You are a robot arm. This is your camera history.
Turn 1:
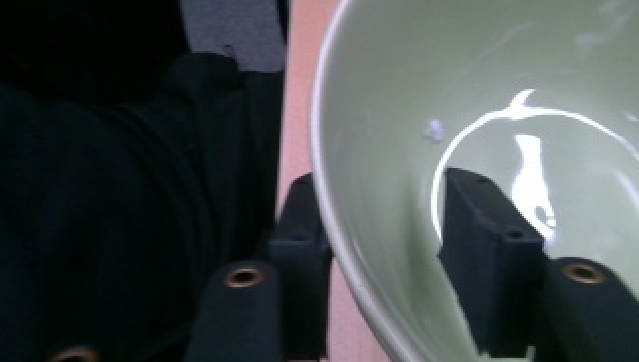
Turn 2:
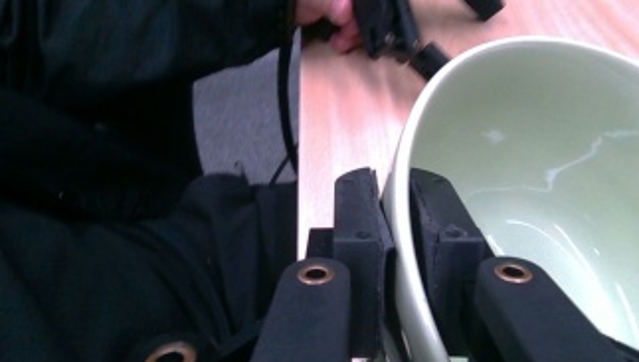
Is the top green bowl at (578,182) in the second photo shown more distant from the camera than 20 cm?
No.
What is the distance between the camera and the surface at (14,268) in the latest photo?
Looks like 21.9 cm.
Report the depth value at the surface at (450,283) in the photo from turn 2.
Estimated at 7.2 cm.
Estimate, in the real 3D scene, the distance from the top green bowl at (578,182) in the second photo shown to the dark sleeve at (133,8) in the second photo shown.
32.5 cm or so.
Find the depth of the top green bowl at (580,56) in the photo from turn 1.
15.3 cm, roughly.
